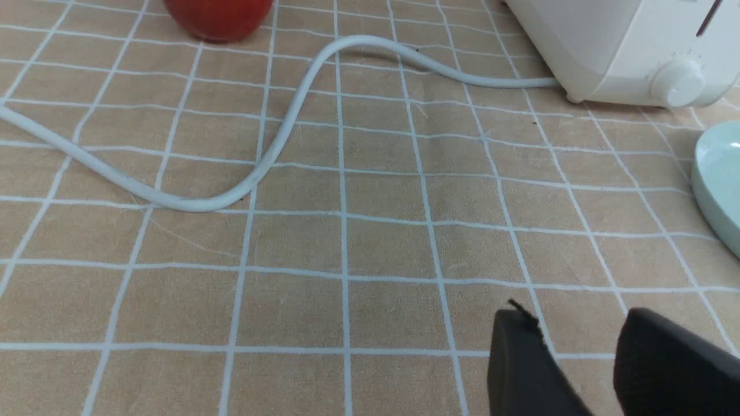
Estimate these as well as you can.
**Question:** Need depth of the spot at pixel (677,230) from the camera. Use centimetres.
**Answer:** 31.0 centimetres or so.

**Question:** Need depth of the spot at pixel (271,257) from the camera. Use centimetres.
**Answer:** 23.6 centimetres or so.

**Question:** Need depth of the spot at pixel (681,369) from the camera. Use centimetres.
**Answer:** 9.5 centimetres or so.

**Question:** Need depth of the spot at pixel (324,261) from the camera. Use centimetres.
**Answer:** 24.2 centimetres or so.

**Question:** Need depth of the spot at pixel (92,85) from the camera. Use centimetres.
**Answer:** 28.6 centimetres or so.

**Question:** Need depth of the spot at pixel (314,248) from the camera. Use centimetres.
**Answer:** 24.6 centimetres or so.

